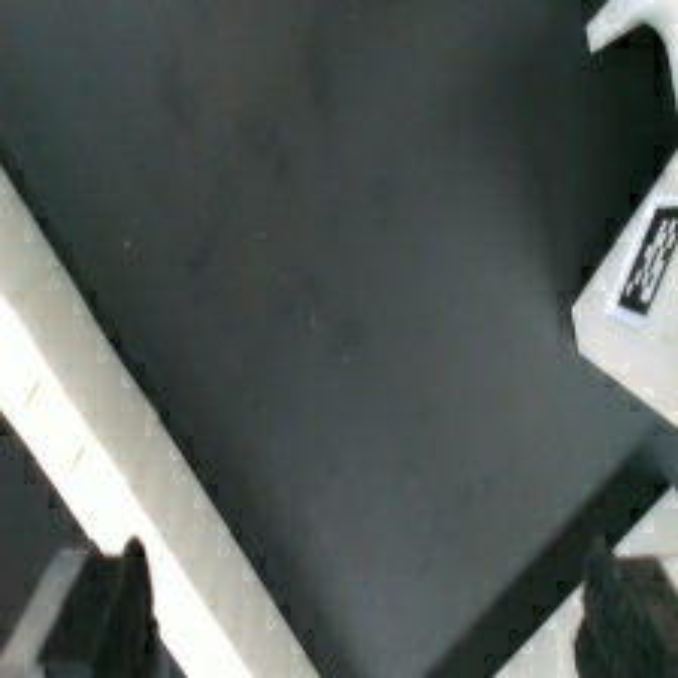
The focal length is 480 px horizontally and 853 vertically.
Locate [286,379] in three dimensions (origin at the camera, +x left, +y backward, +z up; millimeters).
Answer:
(24, -197, -11)

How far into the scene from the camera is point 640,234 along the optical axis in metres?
0.152

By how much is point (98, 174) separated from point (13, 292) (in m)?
0.038

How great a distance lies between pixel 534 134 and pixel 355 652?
0.148m

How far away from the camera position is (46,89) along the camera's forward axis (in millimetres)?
178

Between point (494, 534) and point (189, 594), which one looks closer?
point (189, 594)

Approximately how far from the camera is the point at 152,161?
18.2 cm

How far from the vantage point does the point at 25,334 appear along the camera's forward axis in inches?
6.56

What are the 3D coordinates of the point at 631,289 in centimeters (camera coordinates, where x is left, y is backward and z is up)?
(-8.7, -14.5, 0.8)

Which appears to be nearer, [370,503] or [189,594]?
[189,594]

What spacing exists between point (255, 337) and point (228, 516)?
0.166 ft

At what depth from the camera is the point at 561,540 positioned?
20.6cm

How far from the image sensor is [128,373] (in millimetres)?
199

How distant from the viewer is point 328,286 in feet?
0.617

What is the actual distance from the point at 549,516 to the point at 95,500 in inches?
7.13

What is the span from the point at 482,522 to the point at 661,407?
3.68 inches

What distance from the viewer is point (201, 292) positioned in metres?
0.191

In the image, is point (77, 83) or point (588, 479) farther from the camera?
point (588, 479)

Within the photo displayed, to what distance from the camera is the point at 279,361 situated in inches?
7.71

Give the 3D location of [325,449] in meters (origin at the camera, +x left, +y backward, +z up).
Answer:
(0.008, -0.203, -0.028)

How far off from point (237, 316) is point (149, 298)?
3.6 cm
